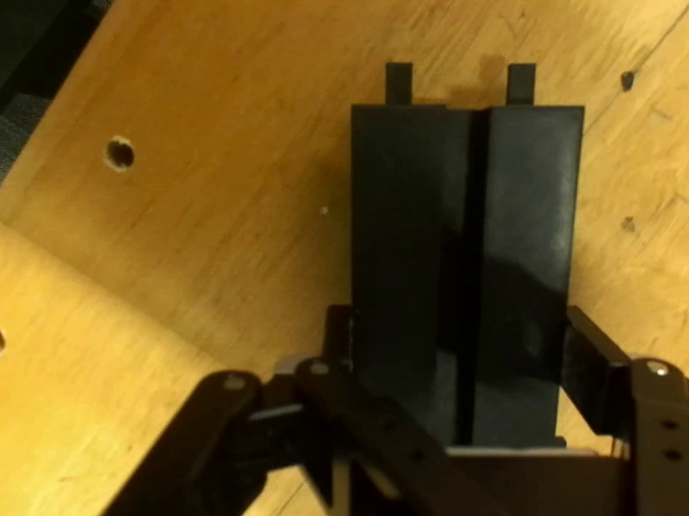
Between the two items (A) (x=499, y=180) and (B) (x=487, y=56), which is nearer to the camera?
(A) (x=499, y=180)

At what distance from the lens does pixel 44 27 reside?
241mm

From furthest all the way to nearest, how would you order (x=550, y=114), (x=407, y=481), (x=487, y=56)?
(x=487, y=56)
(x=550, y=114)
(x=407, y=481)

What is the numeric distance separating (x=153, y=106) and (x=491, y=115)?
10.5 cm

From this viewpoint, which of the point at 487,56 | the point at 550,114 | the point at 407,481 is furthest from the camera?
the point at 487,56

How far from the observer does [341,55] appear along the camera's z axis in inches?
6.56

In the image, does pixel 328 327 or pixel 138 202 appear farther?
pixel 138 202

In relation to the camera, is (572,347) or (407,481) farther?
(572,347)

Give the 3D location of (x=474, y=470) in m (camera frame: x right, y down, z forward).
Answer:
(0.022, 0.037, 0.090)

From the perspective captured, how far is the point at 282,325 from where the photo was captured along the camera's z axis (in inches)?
7.27

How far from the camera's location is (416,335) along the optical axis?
0.15 m

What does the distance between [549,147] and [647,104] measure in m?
0.06

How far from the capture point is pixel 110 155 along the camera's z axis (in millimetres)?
172

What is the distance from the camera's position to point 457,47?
16.7cm

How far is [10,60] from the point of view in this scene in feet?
0.80

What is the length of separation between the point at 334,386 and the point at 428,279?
51 millimetres

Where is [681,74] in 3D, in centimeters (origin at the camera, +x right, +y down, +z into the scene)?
(11.0, -6.0, 16.9)

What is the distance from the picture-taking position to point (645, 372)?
0.12m

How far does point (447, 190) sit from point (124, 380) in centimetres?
13.0

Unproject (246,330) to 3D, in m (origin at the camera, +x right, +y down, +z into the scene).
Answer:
(-0.034, 0.026, 0.185)

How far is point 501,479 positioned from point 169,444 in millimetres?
58

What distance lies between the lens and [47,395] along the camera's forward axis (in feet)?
0.62

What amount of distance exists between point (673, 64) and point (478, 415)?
0.424ft
